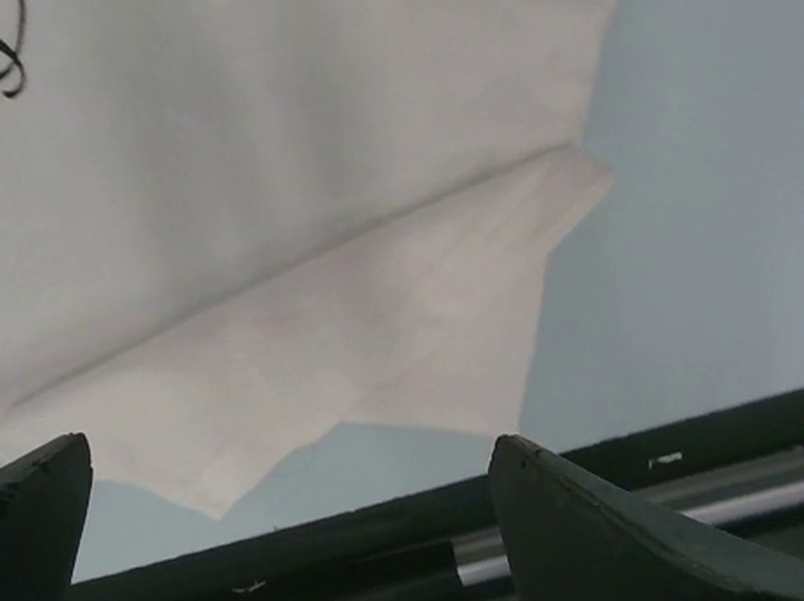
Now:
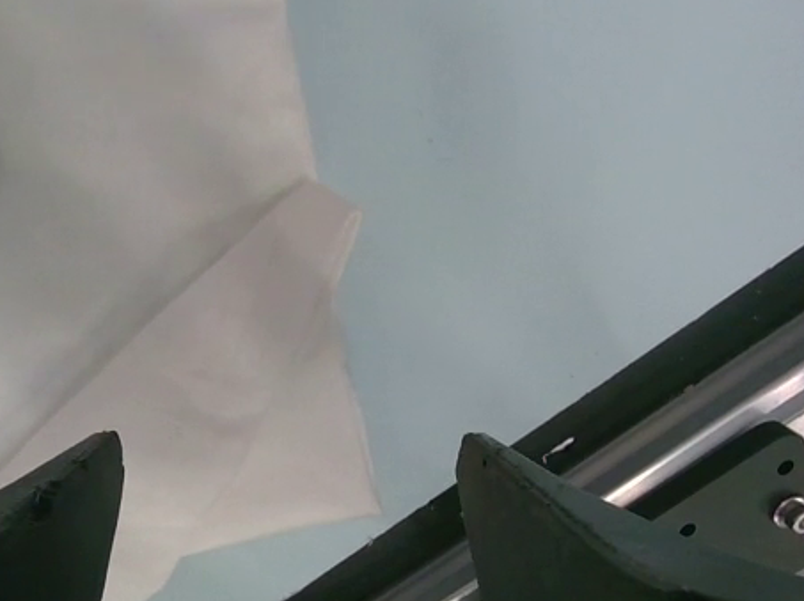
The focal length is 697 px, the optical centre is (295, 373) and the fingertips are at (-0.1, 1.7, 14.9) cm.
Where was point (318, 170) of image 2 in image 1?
[586, 138]
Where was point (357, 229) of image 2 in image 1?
[606, 191]
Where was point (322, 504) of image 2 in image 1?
[471, 414]
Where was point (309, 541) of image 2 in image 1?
[451, 442]
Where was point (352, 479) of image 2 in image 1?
[503, 401]
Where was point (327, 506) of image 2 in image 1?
[475, 417]
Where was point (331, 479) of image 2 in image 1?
[484, 396]
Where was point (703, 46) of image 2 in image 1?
out of view
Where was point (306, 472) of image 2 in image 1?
[471, 381]
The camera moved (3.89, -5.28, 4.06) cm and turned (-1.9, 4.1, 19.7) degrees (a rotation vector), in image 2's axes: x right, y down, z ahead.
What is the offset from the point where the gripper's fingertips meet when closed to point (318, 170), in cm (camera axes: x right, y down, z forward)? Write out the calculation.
Match in image 1: (586, 138)
Lens distortion: small
Corrected for the turn = (586, 138) rotated by (1.9, -4.1, -19.7) degrees = (435, 42)
Disparity in y = 42 - 170 = -128 px
Pixels from centre = 42 - 373 = -331 px
Depth = (focal length × move down - pixels from centre × move ahead) / disparity = (697 × (-5.28) - (-331) × 4.06) / (-128) = (-3680.16 - (-1343.86)) / (-128) = -2336.3 / (-128) = 18.3 cm
Right of the camera = (x - centre x) × depth / focal length = (318 - 295) × 18.3 / 697 = 0.6 cm
Down from the camera = (y - centre y) × depth / focal length = (170 - 373) × 18.3 / 697 = -5.3 cm
Offset = (right, down, depth) - fingertips = (0.6, -5.3, 18.3) - (-0.1, 1.7, 14.9) = (0.7, -7.0, 3.4) cm
Is that point where the fingertips would close? no
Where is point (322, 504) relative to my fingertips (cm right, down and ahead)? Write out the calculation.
Match in image 1: (471, 414)
Lens distortion: small
Corrected for the turn = (471, 414) rotated by (1.9, -4.1, -19.7) degrees = (419, 339)
Disparity in y = 339 - 504 = -165 px
Pixels from centre = 339 - 373 = -34 px
Depth = (focal length × move down - pixels from centre × move ahead) / disparity = (697 × (-5.28) - (-34) × 4.06) / (-165) = (-3680.16 - (-138.04)) / (-165) = -3542.12 / (-165) = 21.5 cm
Right of the camera = (x - centre x) × depth / focal length = (322 - 295) × 21.5 / 697 = 0.8 cm
Down from the camera = (y - centre y) × depth / focal length = (504 - 373) × 21.5 / 697 = 4.0 cm
Offset = (right, down, depth) - fingertips = (0.8, 4.0, 21.5) - (-0.1, 1.7, 14.9) = (0.9, 2.3, 6.6) cm
Is that point where the fingertips would close? no
